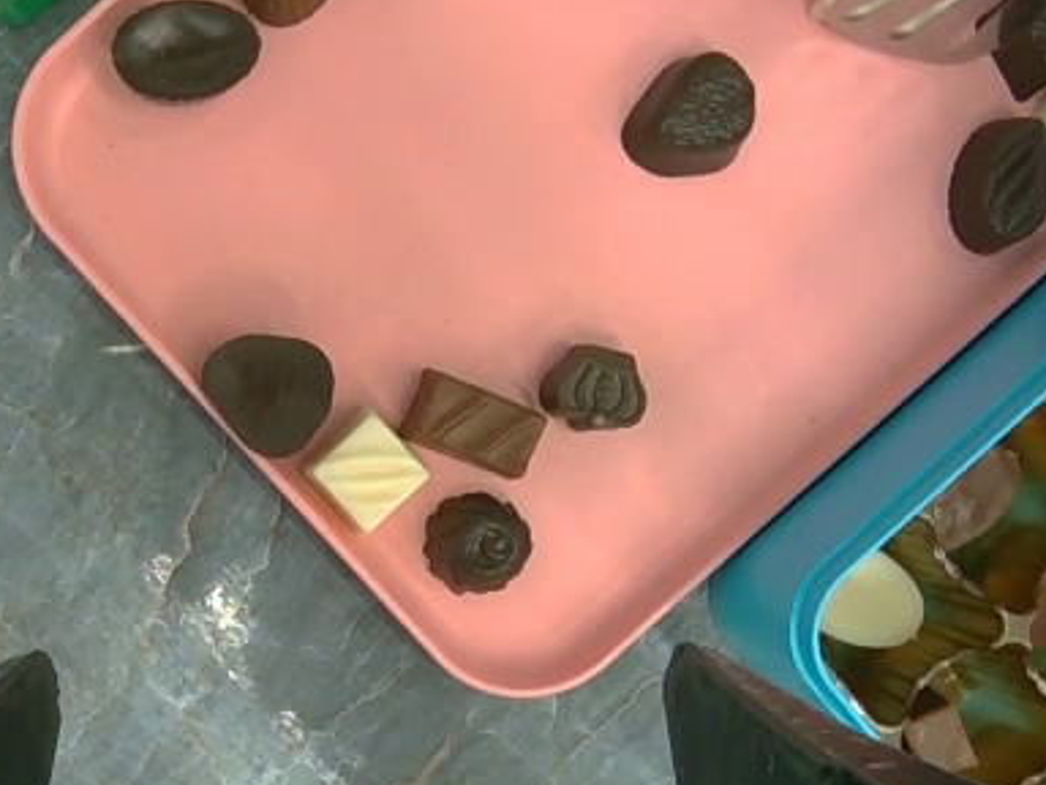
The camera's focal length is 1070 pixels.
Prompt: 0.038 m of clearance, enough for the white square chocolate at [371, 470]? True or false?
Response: true

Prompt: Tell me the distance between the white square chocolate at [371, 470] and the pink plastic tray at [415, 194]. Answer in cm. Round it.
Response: 8

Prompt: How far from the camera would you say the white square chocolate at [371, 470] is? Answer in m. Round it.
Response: 0.28

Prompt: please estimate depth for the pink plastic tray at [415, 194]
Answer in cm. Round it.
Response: 29

